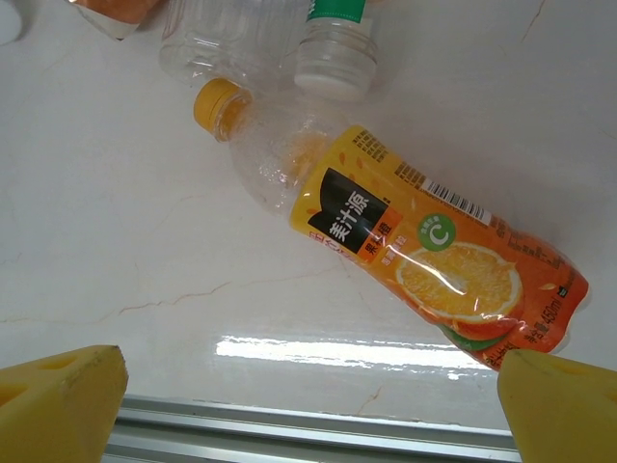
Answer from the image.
To slide the orange juice bottle at 497,289 away from the centre of the photo, which side of it should you push on, left or right?
[1] left
[2] right
Answer: 1
A tight bounding box around the orange juice bottle at 497,289 must grow to also include the yellow cap at 217,92. Which side edge has to be pushed outward, the left or right one?
[1] left
[2] right
Answer: 1
Which side of the white cap at 333,71 is the midpoint between the white cap at 333,71 and the yellow cap at 217,92, left or right?
[1] left
[2] right
Answer: 1
